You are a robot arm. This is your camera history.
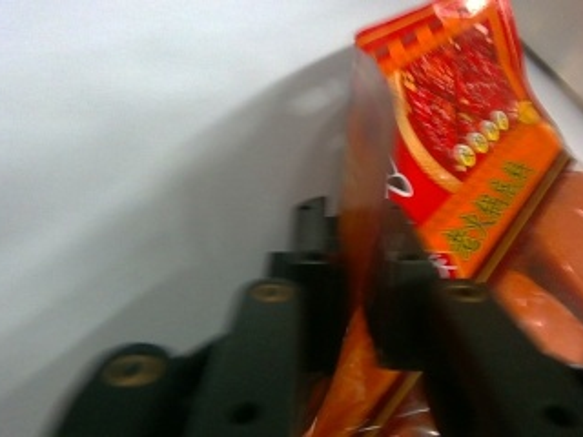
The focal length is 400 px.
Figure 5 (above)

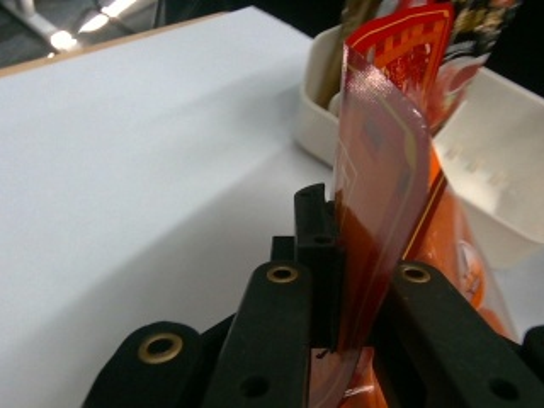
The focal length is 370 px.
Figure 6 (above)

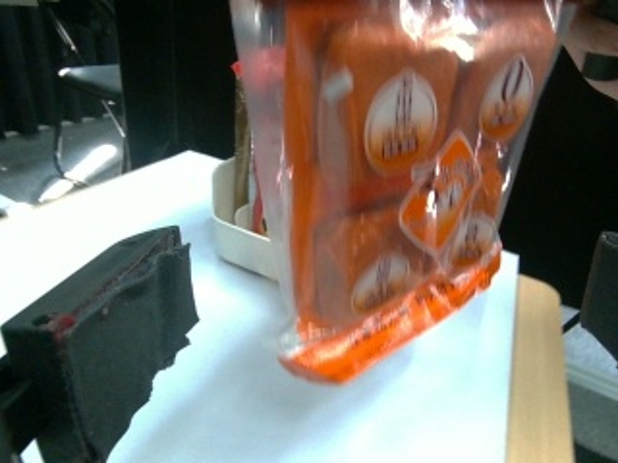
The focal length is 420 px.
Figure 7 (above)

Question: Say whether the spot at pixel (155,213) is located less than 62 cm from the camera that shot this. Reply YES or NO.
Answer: YES

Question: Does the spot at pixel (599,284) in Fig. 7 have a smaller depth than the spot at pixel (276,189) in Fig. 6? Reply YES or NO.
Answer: YES

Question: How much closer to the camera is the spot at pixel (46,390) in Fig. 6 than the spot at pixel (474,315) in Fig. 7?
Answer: 22.8 cm

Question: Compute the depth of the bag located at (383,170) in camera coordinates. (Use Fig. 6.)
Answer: 6.6 cm

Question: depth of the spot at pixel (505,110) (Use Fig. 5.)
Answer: 12.6 cm

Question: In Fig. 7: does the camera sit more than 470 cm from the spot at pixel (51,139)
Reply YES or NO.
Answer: NO

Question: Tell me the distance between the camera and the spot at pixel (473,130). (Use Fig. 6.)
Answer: 35.4 cm

